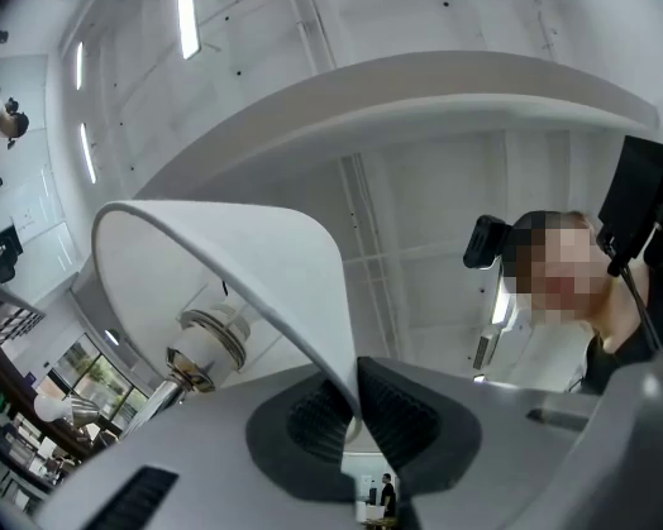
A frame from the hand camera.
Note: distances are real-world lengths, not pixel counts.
Measured point to point, the spot at column 351, row 196 and the spot at column 357, row 280 are 1.12 metres apart.
In this image, the depth of the spot at column 351, row 196 is roughly 2.04 metres.
Depth-wise, of the spot at column 500, row 208 and the spot at column 513, row 362, the nearer is the spot at column 500, row 208.
